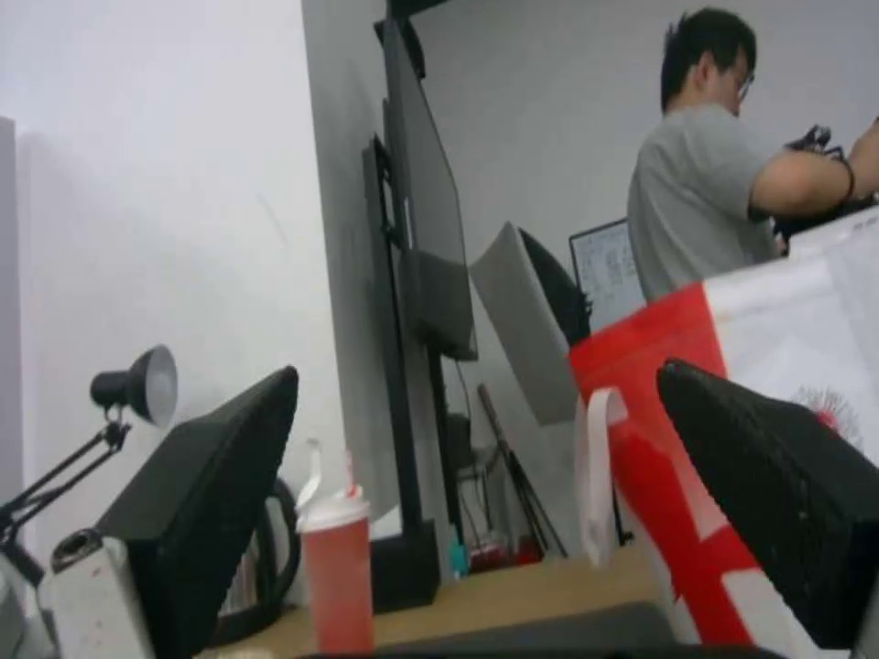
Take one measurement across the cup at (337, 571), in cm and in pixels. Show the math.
Actual size ≈ 7.3 cm
Edges: (306, 573), (370, 570)
Size in pixels = √((370 - 306)² + (573 - 570)²) = 64 px
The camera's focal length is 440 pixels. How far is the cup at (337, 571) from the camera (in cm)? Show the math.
Distance = focal length × actual size / size in pixels = 440 × 7.3 / 64 = 50.2 cm
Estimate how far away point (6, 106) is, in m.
1.23
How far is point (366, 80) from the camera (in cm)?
150.3
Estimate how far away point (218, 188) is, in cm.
108.3
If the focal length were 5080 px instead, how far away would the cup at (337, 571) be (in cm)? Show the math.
Distance = focal length × actual size / size in pixels = 5080 × 7.3 / 64 = 579.4 cm
